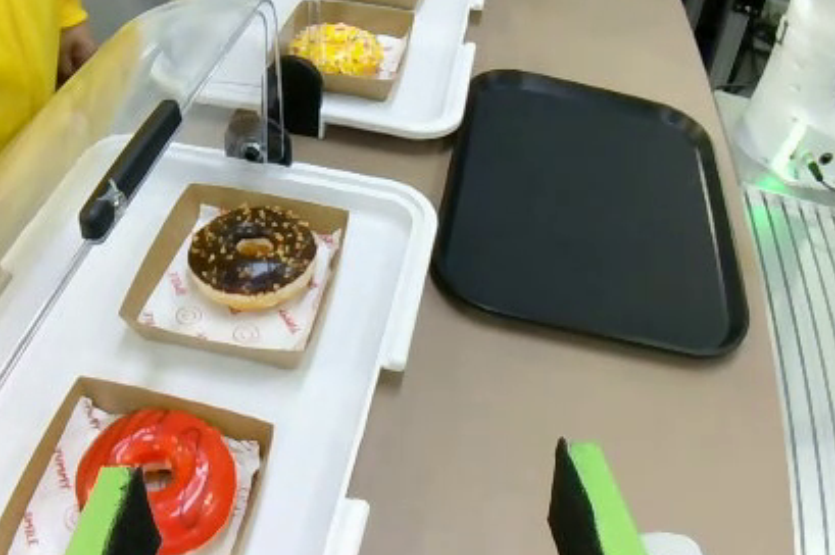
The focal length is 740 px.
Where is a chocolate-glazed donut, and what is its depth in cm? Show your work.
Pixel: (256, 254)
Edges: (188, 258), (313, 258)
Apparent size = 313 - 188 = 125 px
Physical size ≈ 9.0 cm
Depth = focal length × physical size / apparent size = 740 × 9.0 / 125 = 53.3 cm
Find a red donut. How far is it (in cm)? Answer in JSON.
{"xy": [168, 441], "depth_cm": 40.4}
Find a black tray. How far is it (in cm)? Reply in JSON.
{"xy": [582, 217], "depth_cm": 61.0}
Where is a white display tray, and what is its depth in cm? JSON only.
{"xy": [427, 105], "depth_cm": 70.4}
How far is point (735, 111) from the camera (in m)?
0.983
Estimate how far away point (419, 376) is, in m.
0.497
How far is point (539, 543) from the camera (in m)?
0.413
